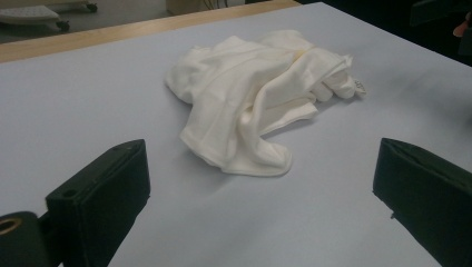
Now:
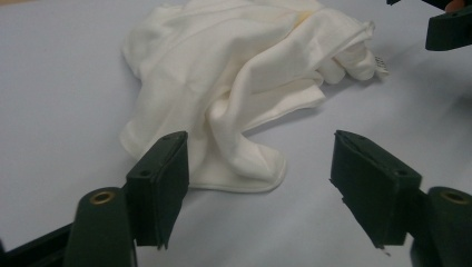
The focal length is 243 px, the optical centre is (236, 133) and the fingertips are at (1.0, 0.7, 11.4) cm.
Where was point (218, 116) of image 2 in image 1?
[246, 122]
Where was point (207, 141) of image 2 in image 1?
[237, 141]
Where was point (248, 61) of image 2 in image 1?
[264, 86]
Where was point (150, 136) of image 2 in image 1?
[203, 135]
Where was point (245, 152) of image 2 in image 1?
[264, 148]
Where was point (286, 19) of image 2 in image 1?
[287, 57]
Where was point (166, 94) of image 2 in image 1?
[212, 107]
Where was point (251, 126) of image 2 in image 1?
[265, 131]
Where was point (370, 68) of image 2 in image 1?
[351, 89]
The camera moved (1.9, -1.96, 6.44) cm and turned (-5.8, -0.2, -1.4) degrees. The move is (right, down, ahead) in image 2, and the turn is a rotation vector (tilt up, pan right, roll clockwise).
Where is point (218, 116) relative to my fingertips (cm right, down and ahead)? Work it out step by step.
In image 1: (246, 122)
Lens distortion: small
Without the rotation = (246, 122) rotated by (5.8, 0.2, 1.4) degrees = (248, 97)
Disparity in x = 248 - 218 = 30 px
Pixels from centre = 248 - 236 = 12 px
Depth = (focal length × move right - pixels from centre × move ahead) / disparity = (243 × 1.9 - 12 × 6.44) / 30 = (461.7 - 77.28) / 30 = 384.42 / 30 = 12.8 cm
Right of the camera = (x - centre x) × depth / focal length = (218 - 236) × 12.8 / 243 = -0.9 cm
Down from the camera = (y - centre y) × depth / focal length = (116 - 133) × 12.8 / 243 = -0.9 cm
From the fingertips = (right, down, depth) - fingertips = (-0.9, -0.9, 12.8) - (1.0, 0.7, 11.4) = (-1.9, -1.6, 1.4) cm
Between the fingers? no
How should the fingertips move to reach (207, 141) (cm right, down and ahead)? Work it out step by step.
In image 1: (237, 141)
Lens distortion: small
Without the rotation = (237, 141) rotated by (5.8, 0.2, 1.4) degrees = (238, 116)
Disparity in x = 238 - 207 = 31 px
Pixels from centre = 238 - 236 = 2 px
Depth = (focal length × move right - pixels from centre × move ahead) / disparity = (243 × 1.9 - 2 × 6.44) / 31 = (461.7 - 12.88) / 31 = 448.82 / 31 = 14.5 cm
Right of the camera = (x - centre x) × depth / focal length = (207 - 236) × 14.5 / 243 = -1.7 cm
Down from the camera = (y - centre y) × depth / focal length = (141 - 133) × 14.5 / 243 = 0.5 cm
From the fingertips = (right, down, depth) - fingertips = (-1.7, 0.5, 14.5) - (1.0, 0.7, 11.4) = (-2.7, -0.2, 3.1) cm
Between the fingers? no
